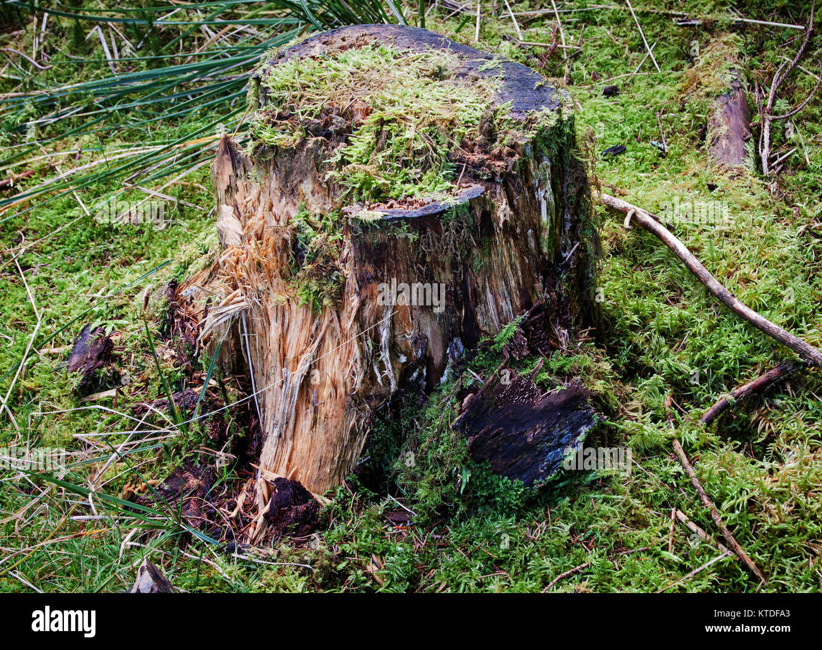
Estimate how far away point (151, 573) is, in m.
1.85
